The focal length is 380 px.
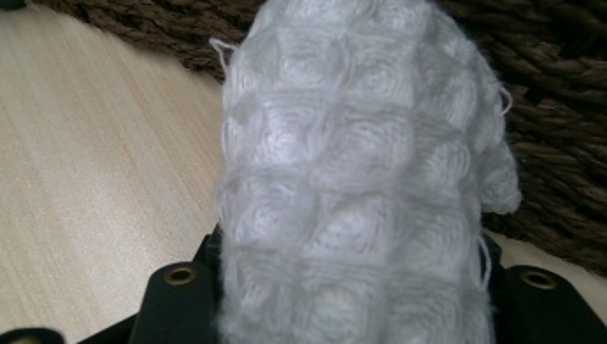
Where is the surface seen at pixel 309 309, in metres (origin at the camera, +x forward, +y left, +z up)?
(0.058, -0.001, -0.021)

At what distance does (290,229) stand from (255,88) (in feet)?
0.093

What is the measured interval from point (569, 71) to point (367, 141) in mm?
38

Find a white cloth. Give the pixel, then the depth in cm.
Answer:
(355, 192), 6.4 cm

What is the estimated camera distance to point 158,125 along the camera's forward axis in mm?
139

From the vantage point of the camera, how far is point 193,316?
6.2 cm

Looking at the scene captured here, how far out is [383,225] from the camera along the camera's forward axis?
6.2 cm

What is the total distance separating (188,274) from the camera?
0.243ft

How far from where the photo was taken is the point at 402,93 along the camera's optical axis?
2.65 inches

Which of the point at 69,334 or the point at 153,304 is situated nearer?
the point at 153,304

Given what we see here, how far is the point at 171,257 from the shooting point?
119 millimetres

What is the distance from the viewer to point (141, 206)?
4.97 inches

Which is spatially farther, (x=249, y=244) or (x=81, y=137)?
(x=81, y=137)

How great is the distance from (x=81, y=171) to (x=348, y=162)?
4.24 inches

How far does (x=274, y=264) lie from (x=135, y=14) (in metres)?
0.106

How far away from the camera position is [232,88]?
78 millimetres

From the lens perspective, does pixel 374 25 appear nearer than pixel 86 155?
Yes

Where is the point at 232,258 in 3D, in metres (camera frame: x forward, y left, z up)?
(0.067, 0.013, -0.015)
